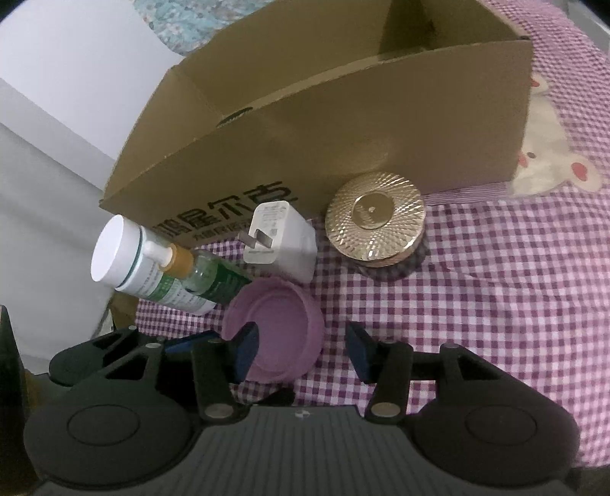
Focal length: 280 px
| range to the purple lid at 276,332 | 16 cm. |
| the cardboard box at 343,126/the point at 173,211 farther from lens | The point at 173,211. |
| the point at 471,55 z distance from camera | 8 cm. |
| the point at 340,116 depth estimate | 12 cm. |
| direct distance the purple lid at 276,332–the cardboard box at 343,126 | 12 cm. |
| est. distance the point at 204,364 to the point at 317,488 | 5 cm. |
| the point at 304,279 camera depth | 18 cm. |
